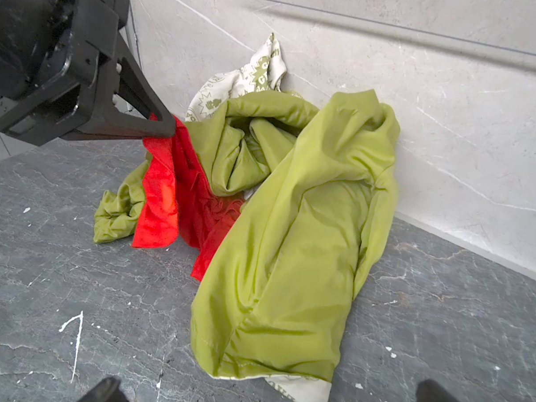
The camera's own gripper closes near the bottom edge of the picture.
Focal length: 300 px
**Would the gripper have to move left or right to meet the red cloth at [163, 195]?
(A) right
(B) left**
B

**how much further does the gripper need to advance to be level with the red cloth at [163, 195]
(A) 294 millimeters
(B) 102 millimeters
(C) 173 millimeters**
C

